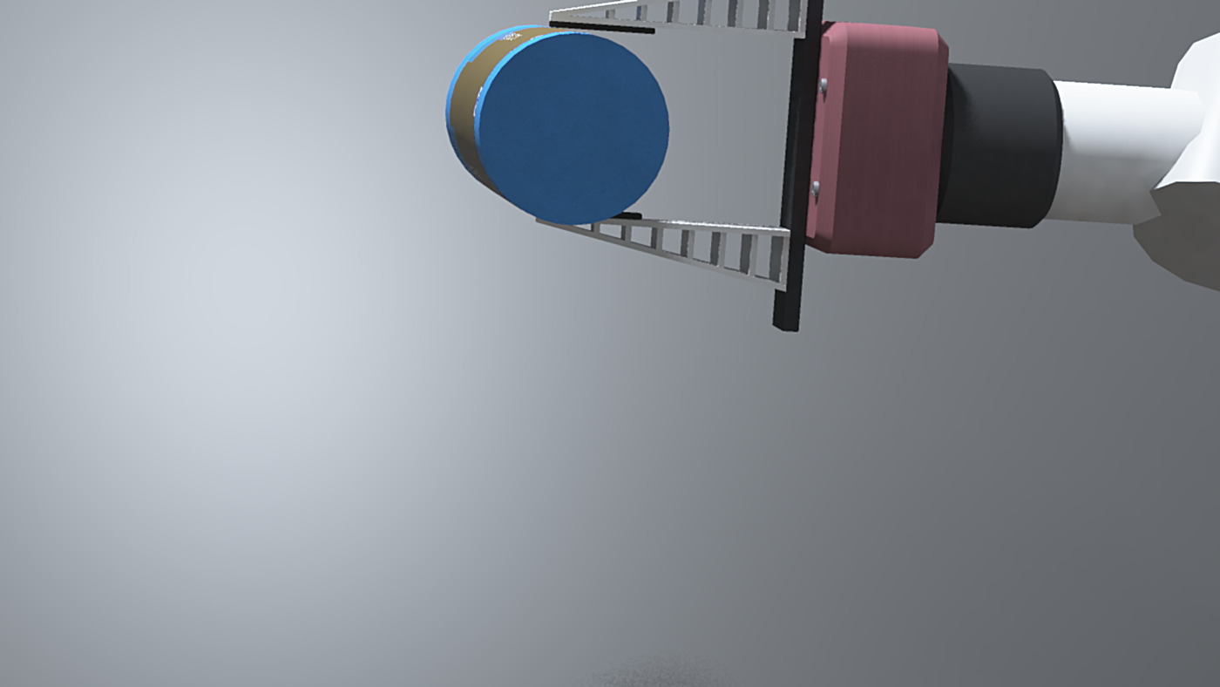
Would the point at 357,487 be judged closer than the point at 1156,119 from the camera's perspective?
No

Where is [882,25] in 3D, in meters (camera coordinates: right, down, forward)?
(0.090, -0.105, 1.165)

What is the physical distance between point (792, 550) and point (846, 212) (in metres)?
0.239

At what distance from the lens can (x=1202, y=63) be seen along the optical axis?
120.6 centimetres

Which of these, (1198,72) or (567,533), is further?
(567,533)

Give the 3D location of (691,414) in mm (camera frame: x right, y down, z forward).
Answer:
(32, 28, 1399)

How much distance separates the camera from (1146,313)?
1.431m

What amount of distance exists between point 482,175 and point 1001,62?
42.5cm

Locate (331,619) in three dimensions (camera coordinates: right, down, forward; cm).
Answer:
(-10.6, 10.5, 134.6)

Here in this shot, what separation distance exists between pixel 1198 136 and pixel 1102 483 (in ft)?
0.786

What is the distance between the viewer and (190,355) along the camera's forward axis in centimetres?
140.8

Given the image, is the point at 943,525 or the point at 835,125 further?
the point at 943,525

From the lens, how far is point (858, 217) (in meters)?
1.163

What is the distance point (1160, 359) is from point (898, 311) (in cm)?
10.6

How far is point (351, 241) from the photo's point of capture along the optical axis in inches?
56.65

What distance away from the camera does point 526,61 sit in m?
1.089

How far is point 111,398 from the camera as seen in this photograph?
4.579 feet

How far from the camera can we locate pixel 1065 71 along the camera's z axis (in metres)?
1.495

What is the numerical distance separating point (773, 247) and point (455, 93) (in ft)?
0.393

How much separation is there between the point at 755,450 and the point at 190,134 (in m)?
0.274

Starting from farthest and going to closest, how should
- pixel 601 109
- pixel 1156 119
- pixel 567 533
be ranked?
pixel 567 533
pixel 1156 119
pixel 601 109

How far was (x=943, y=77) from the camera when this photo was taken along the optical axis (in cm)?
116.5

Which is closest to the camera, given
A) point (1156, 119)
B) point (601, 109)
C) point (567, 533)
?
point (601, 109)
